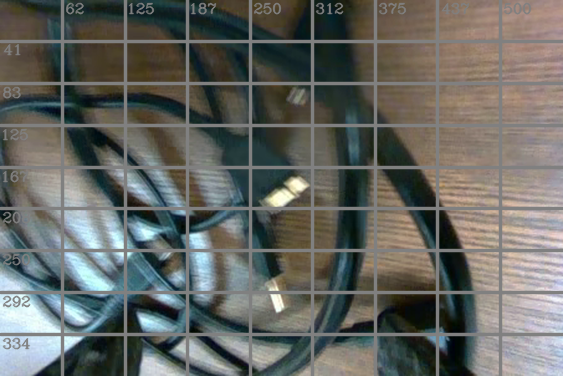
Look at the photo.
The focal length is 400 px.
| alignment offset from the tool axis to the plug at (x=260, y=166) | 0.1 centimeters to the left / 1.7 centimeters up |
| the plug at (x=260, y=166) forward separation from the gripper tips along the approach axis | 6.7 centimeters |
